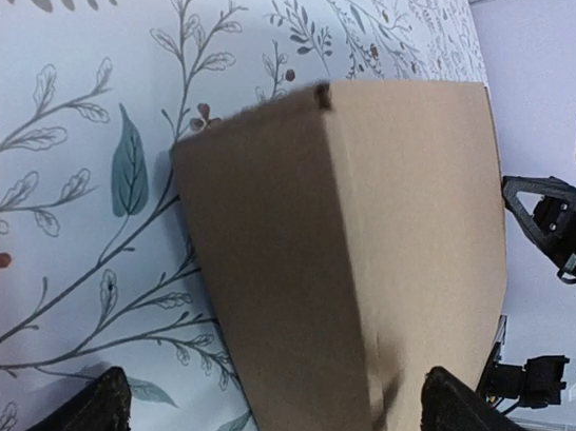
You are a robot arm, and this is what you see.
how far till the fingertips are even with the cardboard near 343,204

About 0.007 m, forward only.

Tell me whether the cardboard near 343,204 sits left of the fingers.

no

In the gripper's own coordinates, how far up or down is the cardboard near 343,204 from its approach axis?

Shift 0.055 m up.

